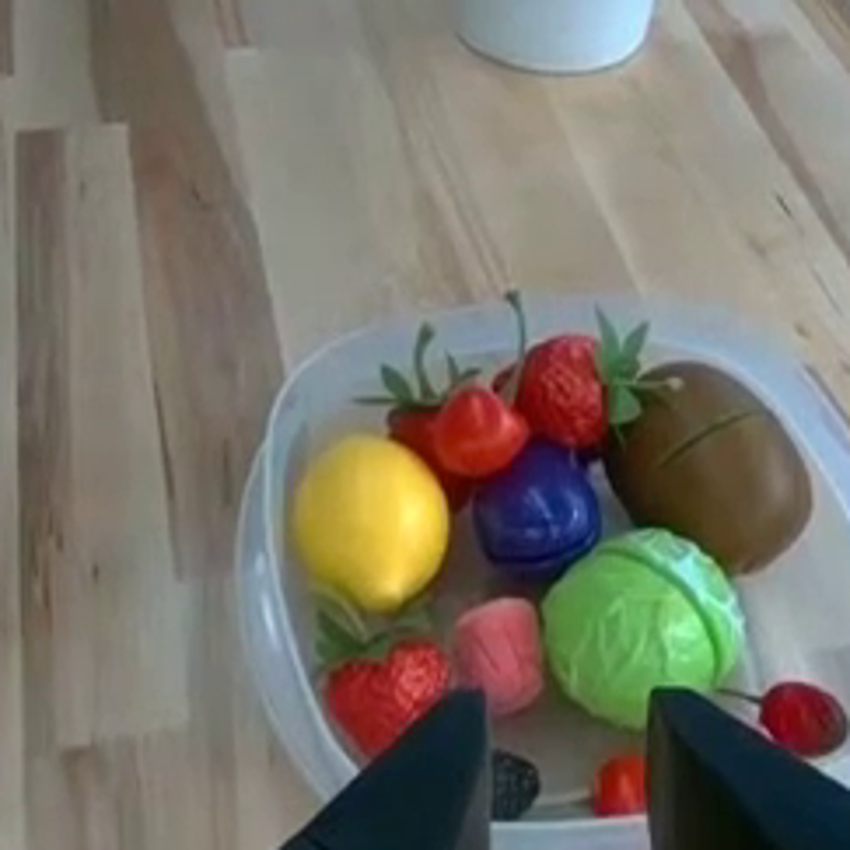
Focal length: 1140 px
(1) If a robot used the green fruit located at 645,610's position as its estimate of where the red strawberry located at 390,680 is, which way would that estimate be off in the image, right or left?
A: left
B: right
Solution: B
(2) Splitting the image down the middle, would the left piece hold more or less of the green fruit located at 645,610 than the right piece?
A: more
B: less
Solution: B
